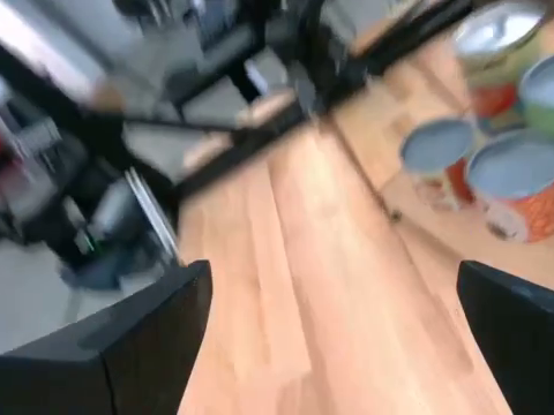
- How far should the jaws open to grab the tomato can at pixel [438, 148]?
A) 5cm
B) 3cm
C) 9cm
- A) 5cm
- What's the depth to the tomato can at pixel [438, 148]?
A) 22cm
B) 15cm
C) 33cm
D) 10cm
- C) 33cm
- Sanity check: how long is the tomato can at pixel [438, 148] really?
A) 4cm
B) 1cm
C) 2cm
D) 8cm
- D) 8cm
